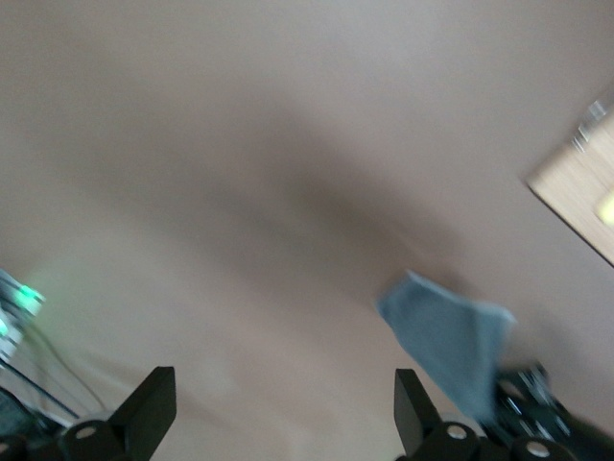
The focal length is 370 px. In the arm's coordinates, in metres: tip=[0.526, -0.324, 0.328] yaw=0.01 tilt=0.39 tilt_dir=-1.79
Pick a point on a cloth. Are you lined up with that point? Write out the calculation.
Cloth: pixel (455, 335)
Where the gripper would land: (325, 164)
Gap right in the picture ≈ 0.178 m
Gap up in the picture ≈ -0.219 m
Picture right, in the arm's axes = (cos(yaw), sin(yaw)) = (cos(0.01), sin(0.01)) = (1.000, 0.010)
Picture up, in the arm's axes = (-sin(yaw), cos(yaw)) = (-0.010, 1.000)
Move = gap right * picture right + gap up * picture up = 0.178 * (1.000, 0.010) + (-0.219) * (-0.010, 1.000) = (0.180, -0.217) m
New position = tip + move = (0.526, -0.324) + (0.180, -0.217) = (0.706, -0.541) m
Distance to move = sqrt(0.180^2 + (-0.217)^2) = 0.282 m
Lined up (within 0.02 m)? 0.282 >= 0.02, so no
